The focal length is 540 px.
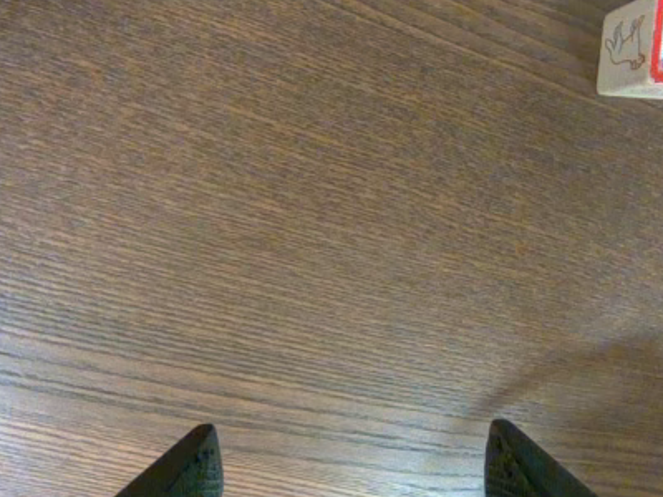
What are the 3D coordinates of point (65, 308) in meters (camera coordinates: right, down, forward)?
(-0.097, 0.022, 0.199)

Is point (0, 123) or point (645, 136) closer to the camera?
point (0, 123)

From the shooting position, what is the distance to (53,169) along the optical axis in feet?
0.633

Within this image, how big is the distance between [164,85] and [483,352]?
6.21 inches

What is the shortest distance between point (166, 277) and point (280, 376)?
0.189 ft

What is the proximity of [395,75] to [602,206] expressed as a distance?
9.9cm

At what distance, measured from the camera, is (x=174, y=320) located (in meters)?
0.203

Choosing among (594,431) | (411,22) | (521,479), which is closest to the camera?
(521,479)

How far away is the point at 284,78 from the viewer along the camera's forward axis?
0.643ft

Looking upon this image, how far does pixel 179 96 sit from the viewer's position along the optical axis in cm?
19.4

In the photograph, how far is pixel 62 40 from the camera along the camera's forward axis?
18.8cm

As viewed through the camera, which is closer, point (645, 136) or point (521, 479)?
point (521, 479)

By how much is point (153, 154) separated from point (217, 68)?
0.125 feet

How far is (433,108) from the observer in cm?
20.2

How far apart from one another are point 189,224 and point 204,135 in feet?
0.107

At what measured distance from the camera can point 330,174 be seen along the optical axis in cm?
20.1

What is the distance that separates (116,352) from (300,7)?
0.467ft

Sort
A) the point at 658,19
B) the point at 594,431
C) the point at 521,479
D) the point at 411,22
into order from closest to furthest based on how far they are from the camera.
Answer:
the point at 521,479 → the point at 658,19 → the point at 411,22 → the point at 594,431

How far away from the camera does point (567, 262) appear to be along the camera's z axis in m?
0.214

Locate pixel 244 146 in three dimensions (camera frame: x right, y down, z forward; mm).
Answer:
(-31, -37, 198)

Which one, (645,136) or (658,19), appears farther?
(645,136)

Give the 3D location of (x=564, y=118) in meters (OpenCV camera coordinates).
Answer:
(0.091, -0.051, 0.206)

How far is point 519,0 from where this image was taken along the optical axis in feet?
0.654
